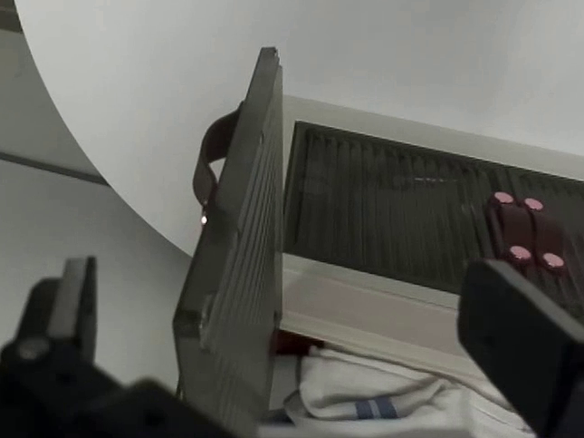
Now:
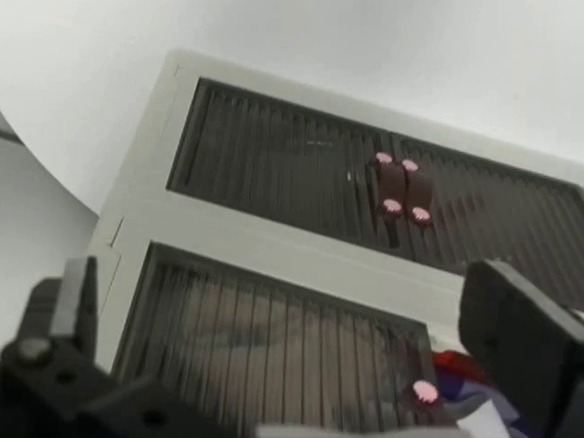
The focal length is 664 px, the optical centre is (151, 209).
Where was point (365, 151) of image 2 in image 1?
[480, 188]
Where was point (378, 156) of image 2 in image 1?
[498, 196]
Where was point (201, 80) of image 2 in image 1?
[298, 124]
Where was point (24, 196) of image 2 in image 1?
[116, 239]
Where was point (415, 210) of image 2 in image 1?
[546, 257]
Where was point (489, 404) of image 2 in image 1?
out of view
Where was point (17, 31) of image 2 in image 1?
[106, 85]
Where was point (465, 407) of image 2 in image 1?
out of view
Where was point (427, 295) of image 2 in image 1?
hidden
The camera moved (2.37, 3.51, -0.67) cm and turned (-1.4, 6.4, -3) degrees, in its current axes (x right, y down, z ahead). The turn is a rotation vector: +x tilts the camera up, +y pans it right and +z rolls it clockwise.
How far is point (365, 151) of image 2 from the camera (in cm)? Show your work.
Match in image 1: (480, 188)
Lens distortion: small
With the camera's turn undone = (480, 188) rotated by (1.4, -6.4, 3) degrees = (393, 188)
Shift in y = 188 - 151 = 37 px
Pixels from centre = 188 - 209 = -21 px
Depth = (focal length * move down - pixels from centre * move ahead) / shift = (664 * 3.51 - (-21) * (-0.67)) / 37 = (2330.64 - 14.07) / 37 = 2316.57 / 37 = 62.6 cm
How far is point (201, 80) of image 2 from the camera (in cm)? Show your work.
Match in image 1: (298, 124)
Lens distortion: small
With the camera's turn undone = (298, 124) rotated by (1.4, -6.4, 3) degrees = (227, 115)
Shift in y = 115 - 80 = 35 px
Pixels from centre = 115 - 209 = -94 px
Depth = (focal length * move down - pixels from centre * move ahead) / shift = (664 * 3.51 - (-94) * (-0.67)) / 35 = (2330.64 - 62.98) / 35 = 2267.66 / 35 = 64.8 cm
